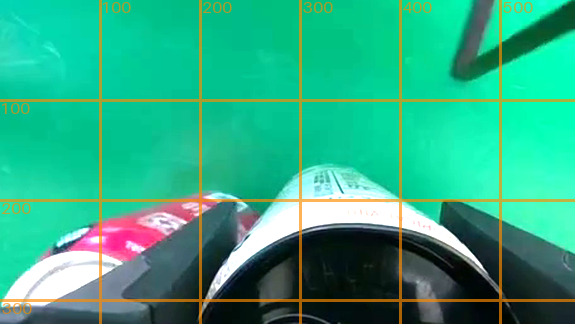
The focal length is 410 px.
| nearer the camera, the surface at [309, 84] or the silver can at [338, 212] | The silver can at [338, 212] |
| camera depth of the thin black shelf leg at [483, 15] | 24.1 cm |
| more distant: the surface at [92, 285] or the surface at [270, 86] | The surface at [270, 86] |
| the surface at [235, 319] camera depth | 7.2 cm |
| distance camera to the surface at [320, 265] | 7.0 cm |
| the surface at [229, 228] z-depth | 9.6 cm |
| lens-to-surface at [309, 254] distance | 7.1 cm |
